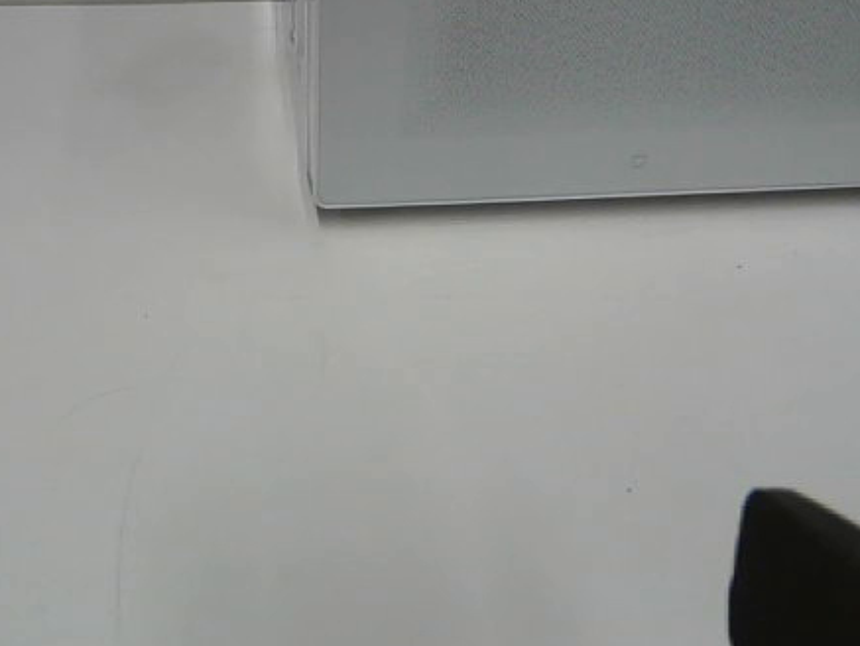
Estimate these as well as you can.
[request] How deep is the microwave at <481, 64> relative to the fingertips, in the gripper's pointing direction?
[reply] About 0.399 meters along the axis.
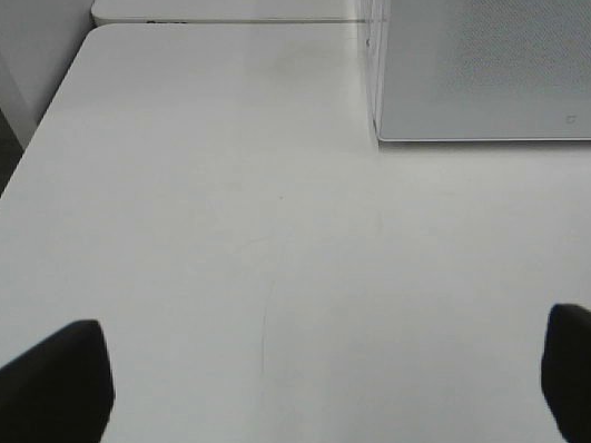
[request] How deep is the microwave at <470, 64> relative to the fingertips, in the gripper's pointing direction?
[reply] About 0.365 meters along the axis.
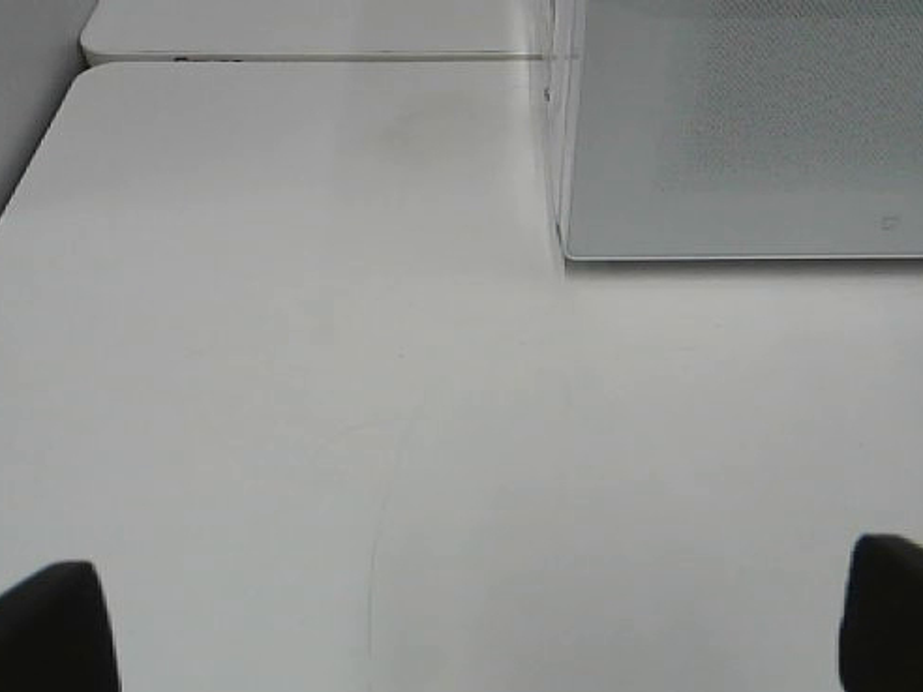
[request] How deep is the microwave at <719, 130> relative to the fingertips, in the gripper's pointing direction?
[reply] About 0.365 meters along the axis.
